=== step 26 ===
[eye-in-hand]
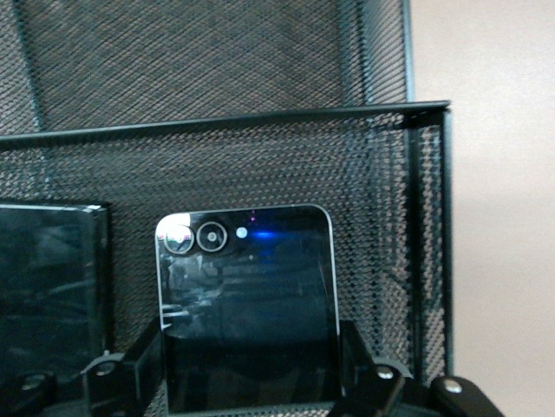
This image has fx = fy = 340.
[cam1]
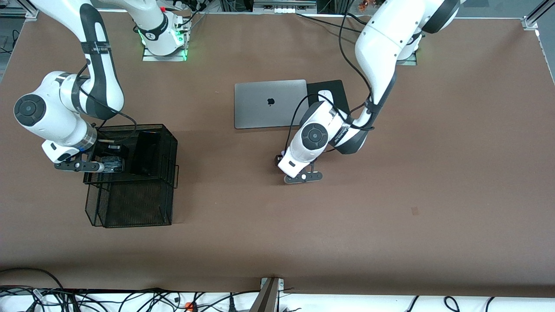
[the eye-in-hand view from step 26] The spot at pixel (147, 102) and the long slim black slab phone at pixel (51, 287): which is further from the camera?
The spot at pixel (147, 102)
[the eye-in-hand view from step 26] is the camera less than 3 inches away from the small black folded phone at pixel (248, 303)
No
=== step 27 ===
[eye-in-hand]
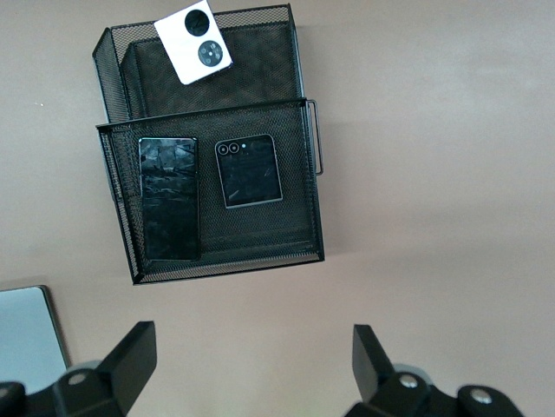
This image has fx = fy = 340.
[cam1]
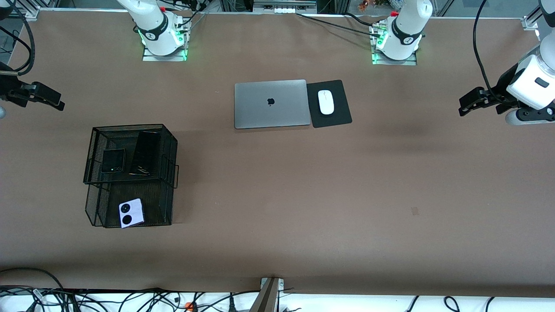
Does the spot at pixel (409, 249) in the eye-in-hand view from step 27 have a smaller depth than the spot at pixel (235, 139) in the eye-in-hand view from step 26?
No
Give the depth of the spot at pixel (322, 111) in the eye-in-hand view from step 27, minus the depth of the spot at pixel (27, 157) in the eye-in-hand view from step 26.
10.9 inches
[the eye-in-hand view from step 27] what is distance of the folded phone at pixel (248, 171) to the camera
16.6 inches
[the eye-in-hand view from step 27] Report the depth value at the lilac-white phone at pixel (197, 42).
17.0 inches
